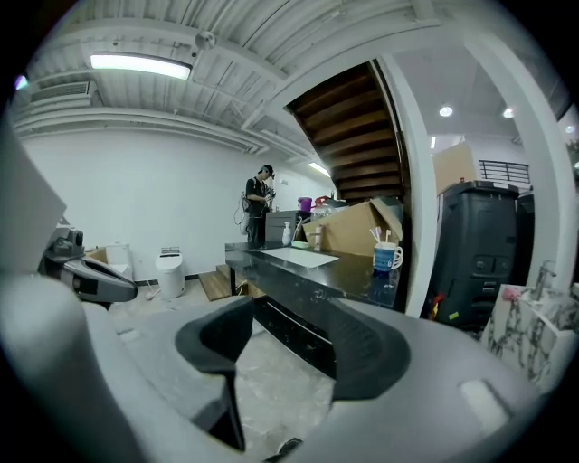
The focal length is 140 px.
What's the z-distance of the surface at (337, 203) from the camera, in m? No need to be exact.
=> 1.8 m
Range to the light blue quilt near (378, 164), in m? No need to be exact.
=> No light blue quilt visible
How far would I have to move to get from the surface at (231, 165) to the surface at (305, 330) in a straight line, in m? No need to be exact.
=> 2.8 m
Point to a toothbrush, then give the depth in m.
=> (378, 233), 0.5 m
